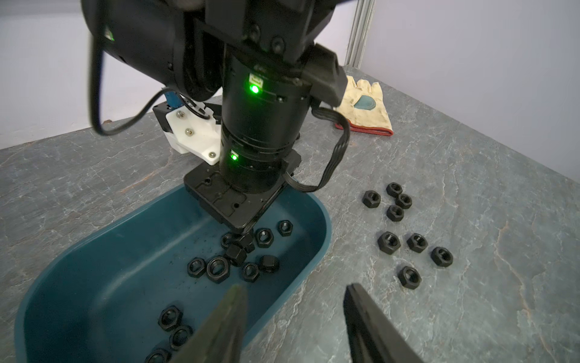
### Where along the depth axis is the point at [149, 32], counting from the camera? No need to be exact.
roughly 10cm

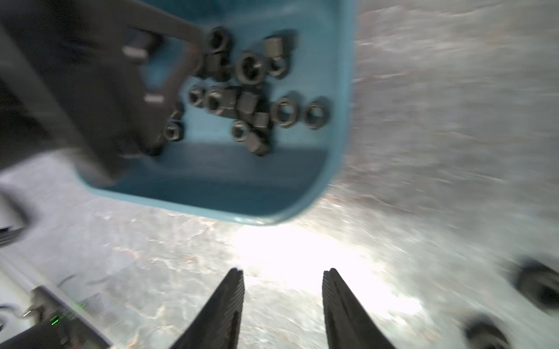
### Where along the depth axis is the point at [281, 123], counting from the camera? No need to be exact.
roughly 16cm

